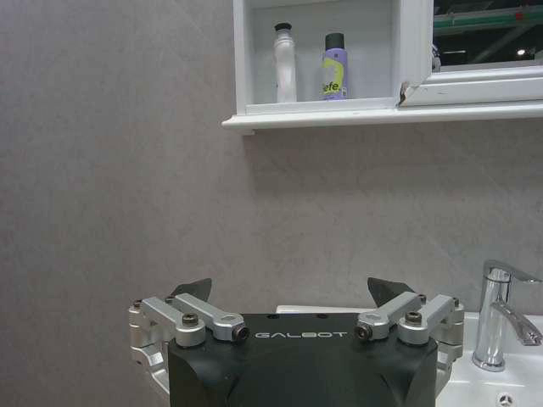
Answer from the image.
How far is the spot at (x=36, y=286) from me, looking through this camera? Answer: 773 mm
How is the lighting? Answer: The lighting is soft and somewhat dim, with no harsh shadows on the wall.
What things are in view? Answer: There is a wall cabinet holding two bottles, a grey wall, a sink with a faucet, and a robot gripper.
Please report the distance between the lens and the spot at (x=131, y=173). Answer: 706 mm
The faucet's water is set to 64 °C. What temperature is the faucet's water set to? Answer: The faucet's water is set to 64 °C.
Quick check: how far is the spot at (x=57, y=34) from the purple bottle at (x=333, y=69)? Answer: 581 mm
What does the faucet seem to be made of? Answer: Shiny, chrome-like metal
